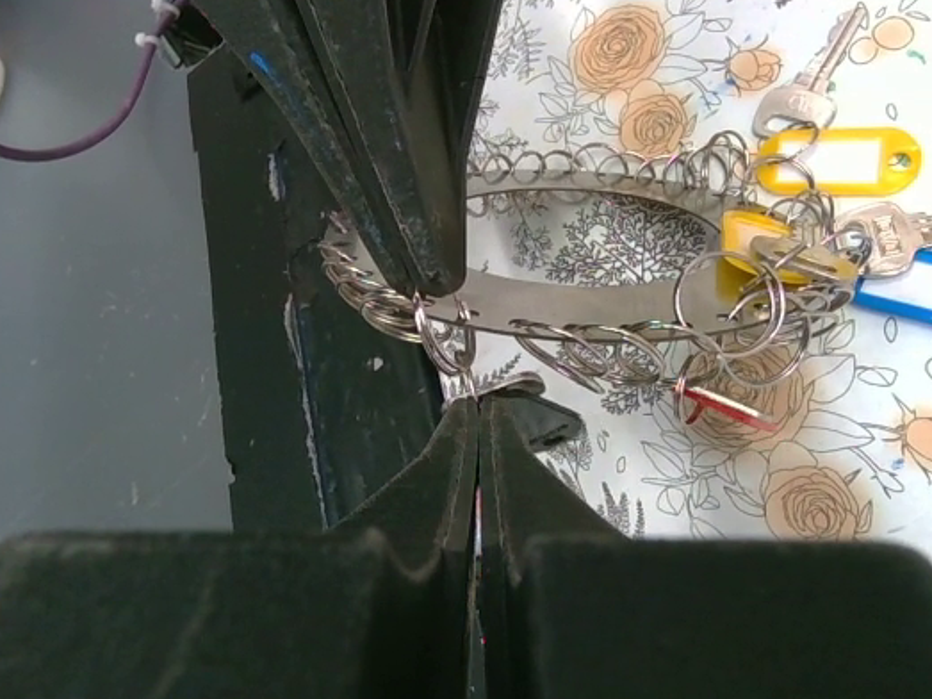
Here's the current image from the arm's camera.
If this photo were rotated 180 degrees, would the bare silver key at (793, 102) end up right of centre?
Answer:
no
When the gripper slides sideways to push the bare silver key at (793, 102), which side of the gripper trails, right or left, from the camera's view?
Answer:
left
